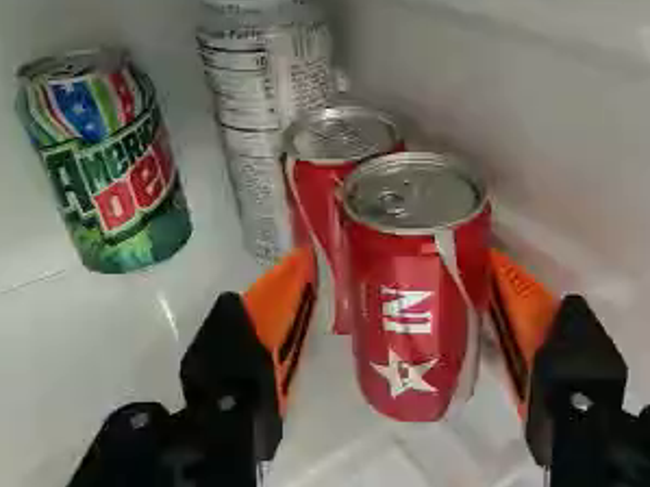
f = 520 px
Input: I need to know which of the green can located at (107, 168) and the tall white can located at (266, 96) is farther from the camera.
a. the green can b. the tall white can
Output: a.
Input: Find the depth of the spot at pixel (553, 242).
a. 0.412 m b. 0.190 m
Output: b.
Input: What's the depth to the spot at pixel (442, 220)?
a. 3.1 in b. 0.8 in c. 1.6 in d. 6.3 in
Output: d.
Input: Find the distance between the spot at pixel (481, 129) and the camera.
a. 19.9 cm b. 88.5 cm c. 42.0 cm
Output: a.
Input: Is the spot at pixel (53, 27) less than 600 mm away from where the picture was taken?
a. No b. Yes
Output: b.
